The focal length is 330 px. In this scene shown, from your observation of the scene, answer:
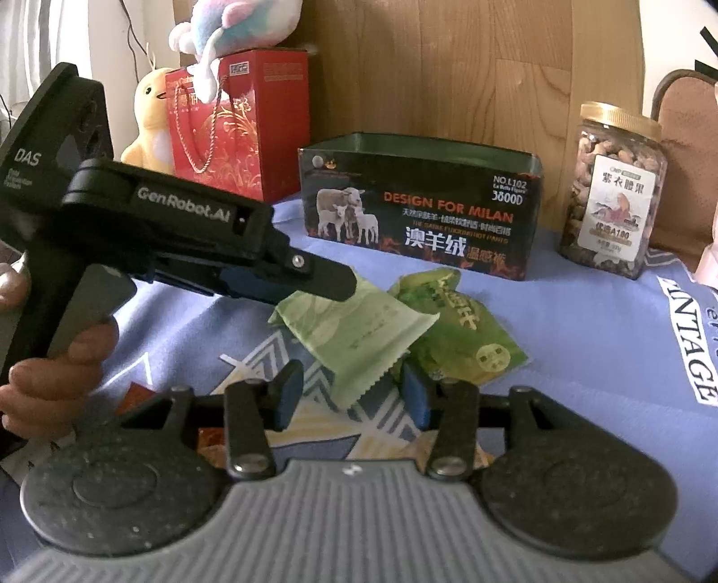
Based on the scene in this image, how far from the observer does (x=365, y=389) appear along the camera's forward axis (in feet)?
0.468

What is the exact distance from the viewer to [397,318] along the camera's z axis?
155 mm

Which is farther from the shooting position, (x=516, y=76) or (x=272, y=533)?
(x=516, y=76)

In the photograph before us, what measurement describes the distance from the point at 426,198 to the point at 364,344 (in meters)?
0.136

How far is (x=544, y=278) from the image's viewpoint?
9.35 inches

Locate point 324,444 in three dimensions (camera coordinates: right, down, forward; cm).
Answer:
(-1.1, 6.8, 13.4)

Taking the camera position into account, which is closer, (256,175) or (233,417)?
(233,417)

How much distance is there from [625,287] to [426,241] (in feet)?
0.604

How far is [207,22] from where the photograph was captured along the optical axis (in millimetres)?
265

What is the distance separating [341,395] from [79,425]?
0.153m

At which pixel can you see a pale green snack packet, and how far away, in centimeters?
(359,332), 16.0 centimeters

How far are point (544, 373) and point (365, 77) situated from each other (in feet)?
1.278

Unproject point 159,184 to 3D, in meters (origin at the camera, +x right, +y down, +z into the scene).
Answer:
(-0.062, -0.034, 0.092)

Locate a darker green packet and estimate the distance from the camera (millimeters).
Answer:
[458,327], 179 millimeters

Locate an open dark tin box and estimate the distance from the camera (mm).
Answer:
(416,224), 252 mm

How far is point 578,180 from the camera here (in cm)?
23.8

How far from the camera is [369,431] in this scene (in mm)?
139

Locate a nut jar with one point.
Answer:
[614, 189]

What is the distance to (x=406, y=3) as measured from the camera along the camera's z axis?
282 mm

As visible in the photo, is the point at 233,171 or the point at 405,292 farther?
the point at 233,171

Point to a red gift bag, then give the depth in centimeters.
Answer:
(233,134), 35.9 centimeters

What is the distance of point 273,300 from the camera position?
0.206 m
